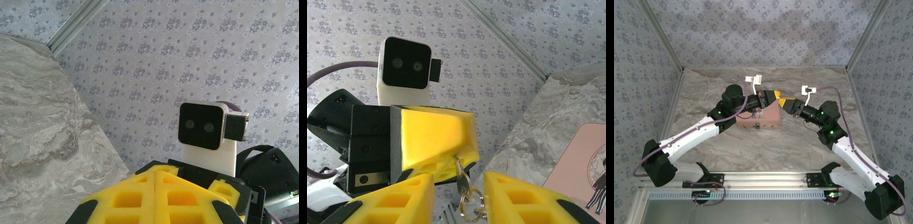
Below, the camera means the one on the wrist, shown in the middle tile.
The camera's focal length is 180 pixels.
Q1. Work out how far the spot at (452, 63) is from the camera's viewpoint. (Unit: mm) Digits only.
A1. 785

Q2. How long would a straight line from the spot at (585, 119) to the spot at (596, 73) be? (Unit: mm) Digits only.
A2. 194

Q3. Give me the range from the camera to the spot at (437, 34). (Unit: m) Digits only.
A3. 0.769

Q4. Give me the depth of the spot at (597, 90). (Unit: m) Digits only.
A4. 0.534

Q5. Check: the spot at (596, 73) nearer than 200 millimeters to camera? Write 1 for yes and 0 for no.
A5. 0

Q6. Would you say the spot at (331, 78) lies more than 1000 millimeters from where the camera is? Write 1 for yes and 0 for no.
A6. 0

